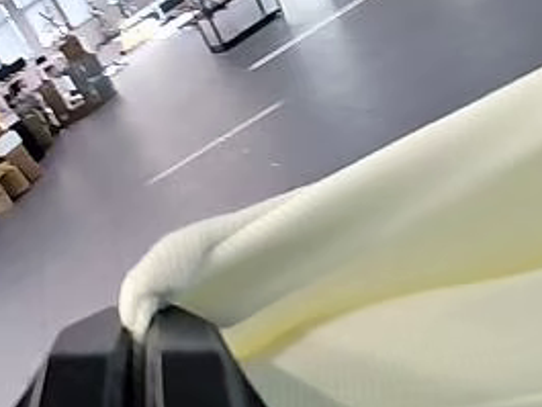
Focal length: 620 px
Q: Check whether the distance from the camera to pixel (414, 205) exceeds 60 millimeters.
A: yes
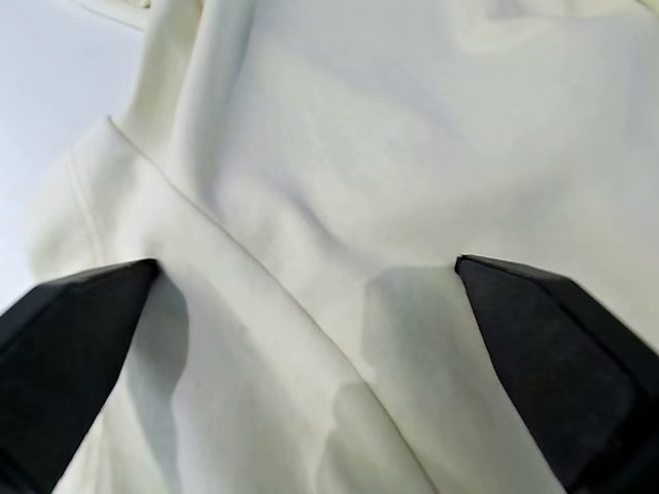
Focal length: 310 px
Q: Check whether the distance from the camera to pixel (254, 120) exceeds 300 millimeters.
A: no
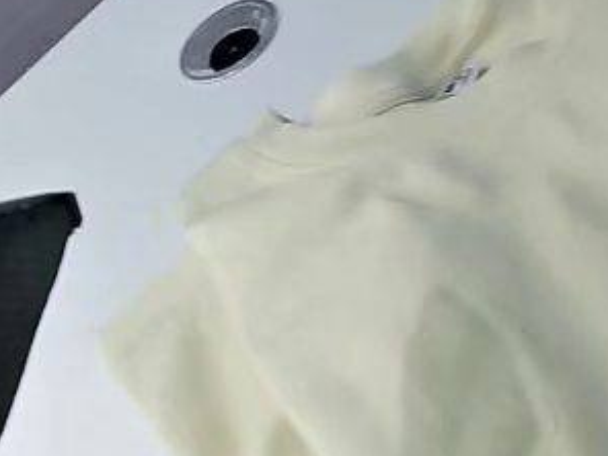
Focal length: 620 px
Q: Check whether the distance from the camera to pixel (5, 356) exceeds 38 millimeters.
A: yes
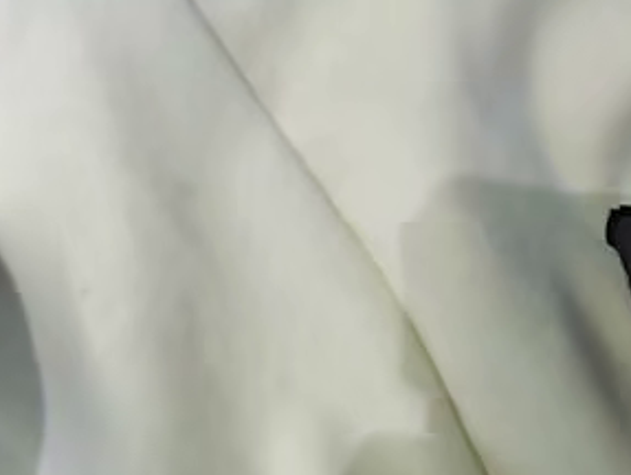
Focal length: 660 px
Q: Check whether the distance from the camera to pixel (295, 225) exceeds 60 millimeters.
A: yes
